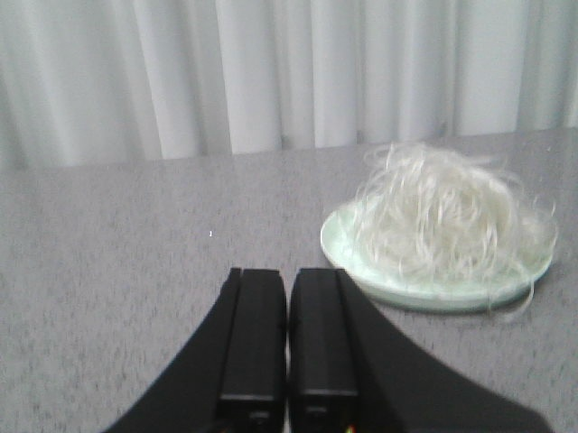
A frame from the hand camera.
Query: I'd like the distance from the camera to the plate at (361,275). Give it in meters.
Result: About 0.346 meters
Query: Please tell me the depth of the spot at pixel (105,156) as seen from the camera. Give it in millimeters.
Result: About 735 millimeters
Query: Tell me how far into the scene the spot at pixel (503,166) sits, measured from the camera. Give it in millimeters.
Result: About 568 millimeters
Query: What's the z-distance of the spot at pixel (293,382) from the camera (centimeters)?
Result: About 8.0 centimeters
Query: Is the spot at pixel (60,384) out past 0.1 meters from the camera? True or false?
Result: True
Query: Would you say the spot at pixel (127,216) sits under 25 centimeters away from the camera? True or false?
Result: False
